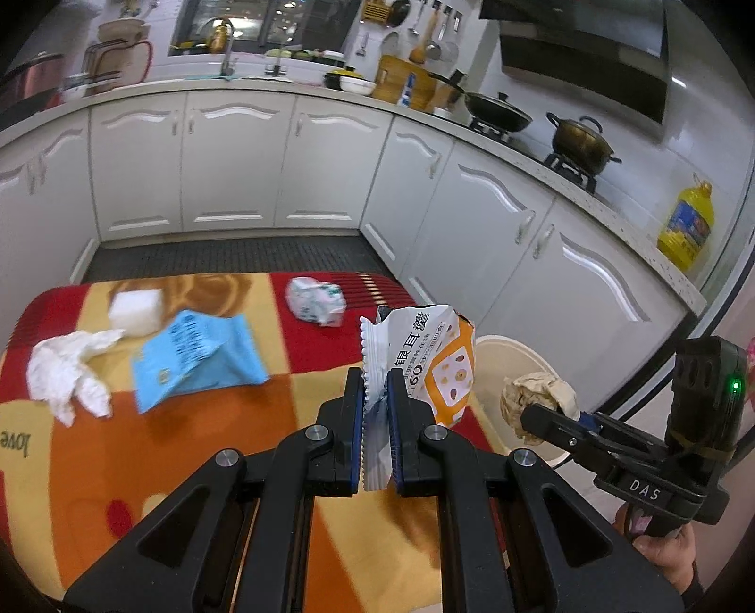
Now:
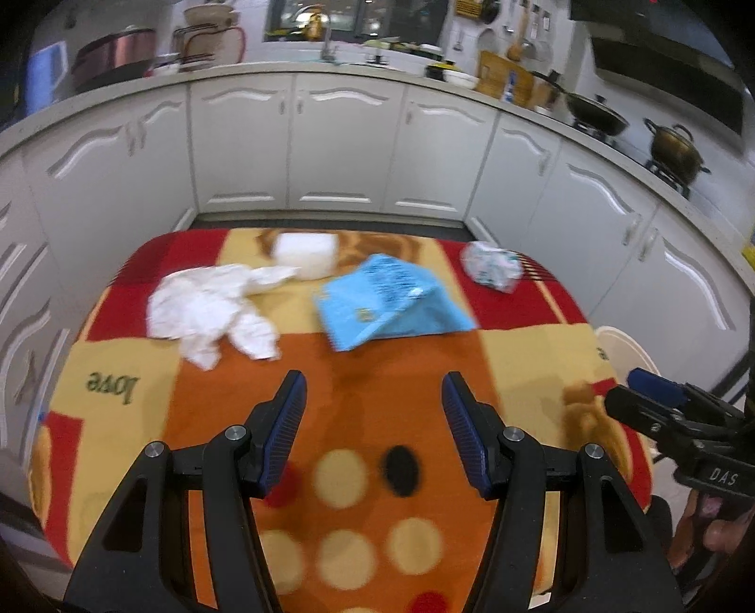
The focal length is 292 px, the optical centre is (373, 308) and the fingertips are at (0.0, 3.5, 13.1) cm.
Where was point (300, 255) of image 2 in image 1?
[127, 316]
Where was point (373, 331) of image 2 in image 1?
[167, 392]
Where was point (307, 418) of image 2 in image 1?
[132, 466]
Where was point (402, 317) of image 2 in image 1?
[193, 376]
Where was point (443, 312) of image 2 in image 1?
[233, 367]
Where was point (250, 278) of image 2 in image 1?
[88, 344]
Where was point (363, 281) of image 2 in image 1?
[168, 341]
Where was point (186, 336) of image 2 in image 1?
[51, 399]
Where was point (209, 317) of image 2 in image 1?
[62, 383]
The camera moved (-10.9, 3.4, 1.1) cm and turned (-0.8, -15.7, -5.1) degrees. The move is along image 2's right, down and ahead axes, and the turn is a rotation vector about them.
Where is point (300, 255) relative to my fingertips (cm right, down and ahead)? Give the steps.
Same point in image 1: (127, 316)
Lens distortion: too large to triangulate
Depth ≈ 25.6 cm
Right of the camera ≈ -6.6 cm
Down from the camera ≈ -4.8 cm
Offset = (right, down, depth) − fingertips = (-6.6, -4.8, 25.6) − (0.0, 3.5, 13.1) = (-6.6, -8.3, 12.5) cm
Between the fingers? no
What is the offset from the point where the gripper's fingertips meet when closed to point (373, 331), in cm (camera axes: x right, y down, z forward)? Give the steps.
Same point in image 1: (167, 392)
Lens distortion: too large to triangulate
Depth ≈ 19.5 cm
Right of the camera = (x − centre x) × depth ÷ focal length = (373 − 373) × 19.5 ÷ 292 = 0.0 cm
Down from the camera = (y − centre y) × depth ÷ focal length = (331 − 308) × 19.5 ÷ 292 = 1.5 cm
Offset = (right, down, depth) − fingertips = (0.0, 1.5, 19.5) − (0.0, 3.5, 13.1) = (0.0, -2.0, 6.4) cm
Between the fingers? no
